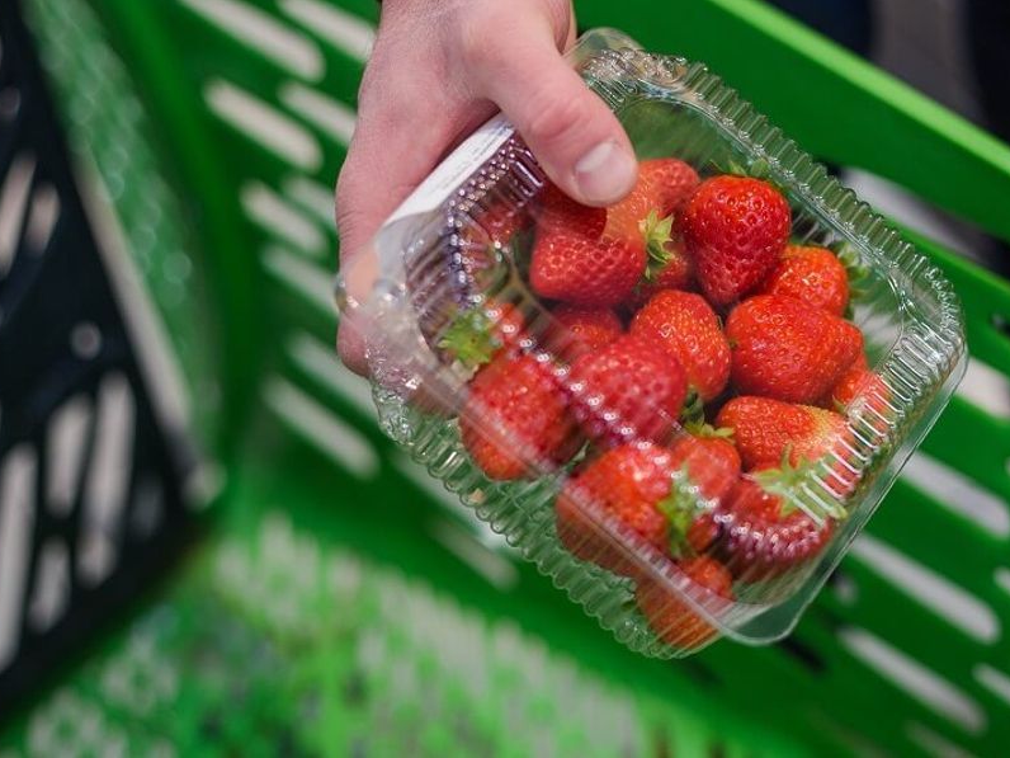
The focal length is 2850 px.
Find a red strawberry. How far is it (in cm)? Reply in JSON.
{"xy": [641, 504], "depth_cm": 81.4}
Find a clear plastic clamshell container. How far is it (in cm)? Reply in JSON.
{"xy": [656, 358], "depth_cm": 82.2}
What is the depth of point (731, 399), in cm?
84.5
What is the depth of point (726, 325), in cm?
85.5
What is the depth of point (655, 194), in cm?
86.6
